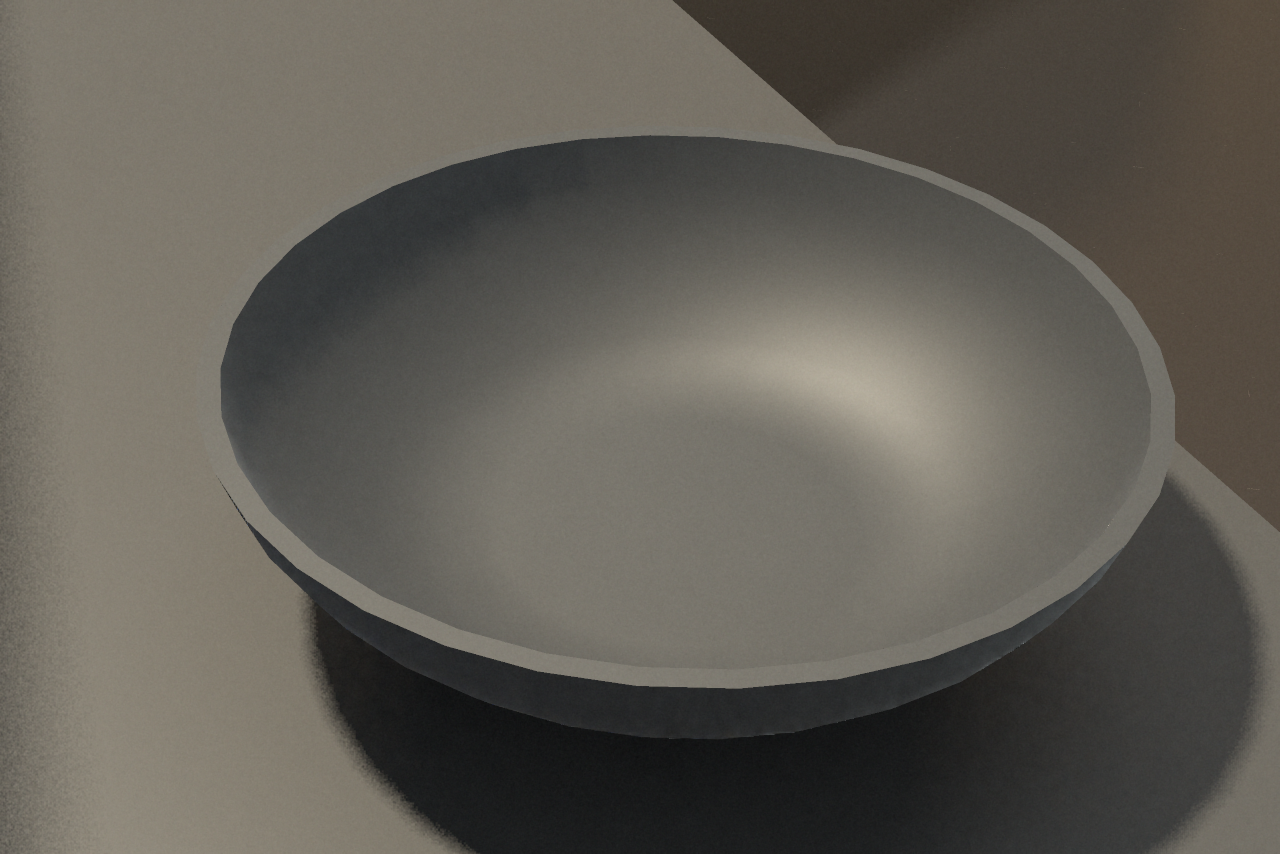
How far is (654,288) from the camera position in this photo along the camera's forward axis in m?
0.34

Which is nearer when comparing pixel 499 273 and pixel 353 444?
pixel 353 444

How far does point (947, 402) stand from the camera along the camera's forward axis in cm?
31.9

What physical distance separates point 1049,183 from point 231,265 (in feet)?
6.22

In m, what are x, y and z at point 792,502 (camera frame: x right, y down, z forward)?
(0.021, 0.010, 0.309)

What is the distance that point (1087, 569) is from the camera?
10.07 inches

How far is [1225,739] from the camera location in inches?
10.99

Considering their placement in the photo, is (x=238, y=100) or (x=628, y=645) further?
(x=238, y=100)

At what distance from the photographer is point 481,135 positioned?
39.9 cm

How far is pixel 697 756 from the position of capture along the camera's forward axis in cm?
27.5

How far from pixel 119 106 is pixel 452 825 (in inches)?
7.46

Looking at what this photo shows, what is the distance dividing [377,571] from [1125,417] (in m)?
0.10

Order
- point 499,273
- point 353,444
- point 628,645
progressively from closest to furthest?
point 628,645 < point 353,444 < point 499,273

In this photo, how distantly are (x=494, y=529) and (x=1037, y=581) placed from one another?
2.89 inches

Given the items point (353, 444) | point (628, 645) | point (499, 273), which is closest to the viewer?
point (628, 645)

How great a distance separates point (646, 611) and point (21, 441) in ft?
0.32

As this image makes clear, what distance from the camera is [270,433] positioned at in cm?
29.2

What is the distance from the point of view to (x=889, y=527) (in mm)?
305

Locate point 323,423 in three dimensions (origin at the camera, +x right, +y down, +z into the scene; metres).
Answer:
(-0.043, 0.000, 0.304)

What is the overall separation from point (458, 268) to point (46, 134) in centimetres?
10.7

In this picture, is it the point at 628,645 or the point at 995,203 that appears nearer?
the point at 628,645

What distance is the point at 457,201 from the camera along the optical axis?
0.33 meters

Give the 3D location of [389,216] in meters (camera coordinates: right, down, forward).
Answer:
(-0.036, -0.030, 0.322)
